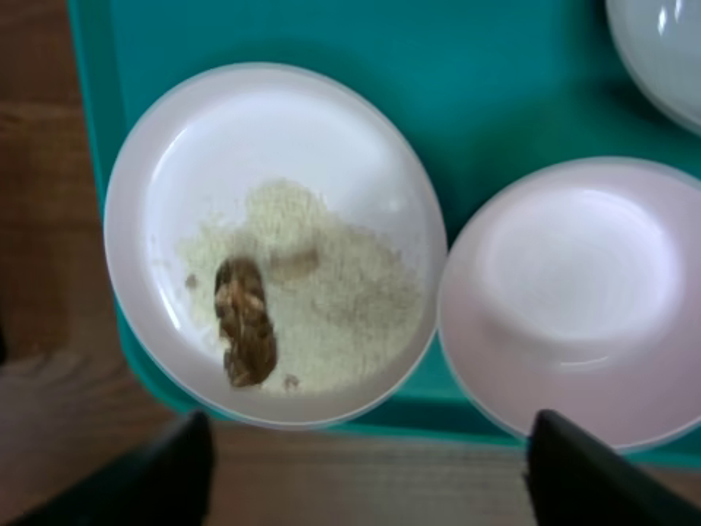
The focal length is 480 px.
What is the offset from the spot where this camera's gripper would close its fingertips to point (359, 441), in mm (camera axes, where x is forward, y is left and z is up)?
(185, -2, -71)

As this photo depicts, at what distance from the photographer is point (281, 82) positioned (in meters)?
0.229

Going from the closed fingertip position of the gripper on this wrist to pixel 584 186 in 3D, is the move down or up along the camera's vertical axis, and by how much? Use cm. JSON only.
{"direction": "up", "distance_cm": 6.7}

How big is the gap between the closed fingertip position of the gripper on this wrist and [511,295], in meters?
0.156

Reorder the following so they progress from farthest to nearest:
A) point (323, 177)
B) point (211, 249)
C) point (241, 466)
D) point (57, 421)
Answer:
point (57, 421), point (241, 466), point (211, 249), point (323, 177)

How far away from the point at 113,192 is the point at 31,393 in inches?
7.13

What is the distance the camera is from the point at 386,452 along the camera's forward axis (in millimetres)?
277

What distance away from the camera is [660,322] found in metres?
0.207

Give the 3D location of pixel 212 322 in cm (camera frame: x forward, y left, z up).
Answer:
(27.0, 7.7, -3.3)

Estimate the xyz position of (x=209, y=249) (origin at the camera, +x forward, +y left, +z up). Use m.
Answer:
(0.265, 0.078, 0.008)

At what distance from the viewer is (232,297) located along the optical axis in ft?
0.823

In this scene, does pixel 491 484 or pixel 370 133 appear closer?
pixel 370 133

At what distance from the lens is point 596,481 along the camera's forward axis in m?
0.067

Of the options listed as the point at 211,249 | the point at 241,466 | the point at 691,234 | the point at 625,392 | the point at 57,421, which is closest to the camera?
the point at 691,234

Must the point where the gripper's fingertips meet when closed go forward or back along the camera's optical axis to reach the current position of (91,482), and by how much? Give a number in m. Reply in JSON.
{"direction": "back", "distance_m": 0.030}

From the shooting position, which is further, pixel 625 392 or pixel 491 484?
pixel 491 484

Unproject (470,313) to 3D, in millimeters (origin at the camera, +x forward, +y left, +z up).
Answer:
(218, -56, -23)

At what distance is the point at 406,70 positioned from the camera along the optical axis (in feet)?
0.738

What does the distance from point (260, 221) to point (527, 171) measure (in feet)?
0.452

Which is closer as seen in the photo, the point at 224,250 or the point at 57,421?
the point at 224,250

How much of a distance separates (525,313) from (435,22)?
145 mm

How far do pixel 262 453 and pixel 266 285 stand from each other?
117 millimetres

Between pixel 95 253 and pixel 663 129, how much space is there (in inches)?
12.37

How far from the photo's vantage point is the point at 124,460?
7.2 centimetres

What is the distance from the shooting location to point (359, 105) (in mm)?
219

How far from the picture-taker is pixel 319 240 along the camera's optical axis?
24.9 centimetres

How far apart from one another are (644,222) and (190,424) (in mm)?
200
